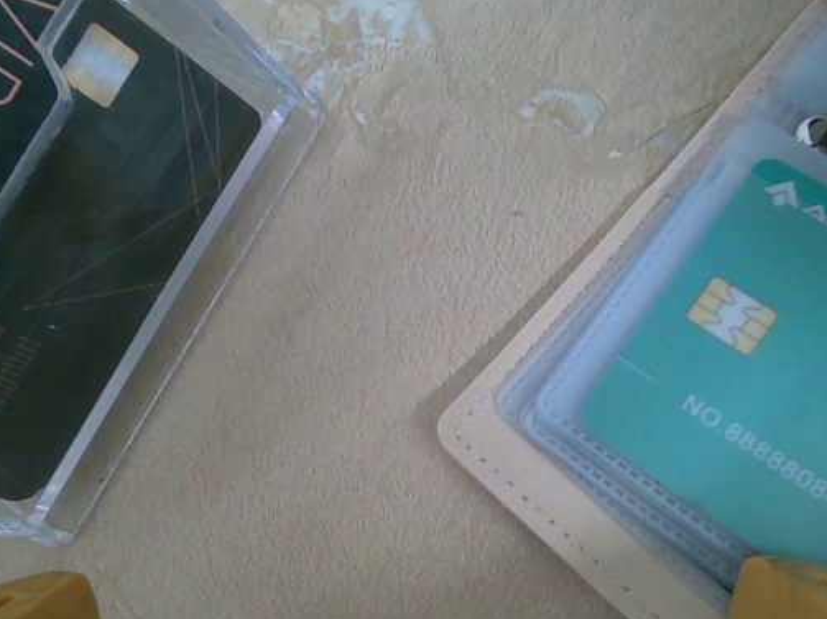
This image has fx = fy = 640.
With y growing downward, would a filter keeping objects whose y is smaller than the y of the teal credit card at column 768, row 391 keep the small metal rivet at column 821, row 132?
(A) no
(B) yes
B

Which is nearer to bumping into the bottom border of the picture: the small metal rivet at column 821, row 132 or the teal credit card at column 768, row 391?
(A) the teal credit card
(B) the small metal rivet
A

